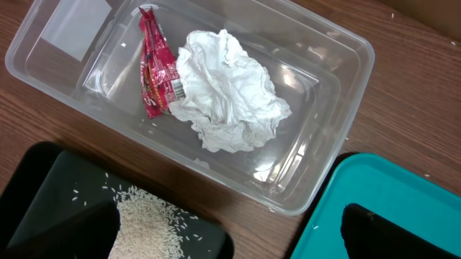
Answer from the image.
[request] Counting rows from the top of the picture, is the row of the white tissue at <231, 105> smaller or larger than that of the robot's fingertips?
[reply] Smaller.
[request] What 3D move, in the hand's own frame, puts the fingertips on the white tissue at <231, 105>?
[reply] 0.001 metres to the right; 0.027 metres down; 0.201 metres forward.
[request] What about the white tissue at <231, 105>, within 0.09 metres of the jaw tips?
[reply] No.
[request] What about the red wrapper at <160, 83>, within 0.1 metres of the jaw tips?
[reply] No.
